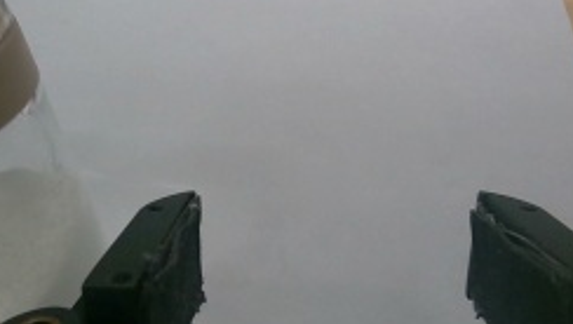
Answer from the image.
### Tell me the distance from the camera to point (278, 233).
Approximately 20.0 centimetres

### depth from camera for point (113, 191)
Approximately 23.0 centimetres

### Has point (360, 191) got more than 30 centimetres of space between it and the camera? True or false?
False

### How far does point (562, 163) sit from point (210, 135)?
Approximately 16.5 centimetres

### Say which is more distant from the camera: point (562, 163) or point (210, 135).
Point (210, 135)

### How much distance separates the camera from point (268, 266)?
Approximately 18.7 centimetres

### Give me the range from the camera to point (318, 102).
Approximately 28.0 centimetres

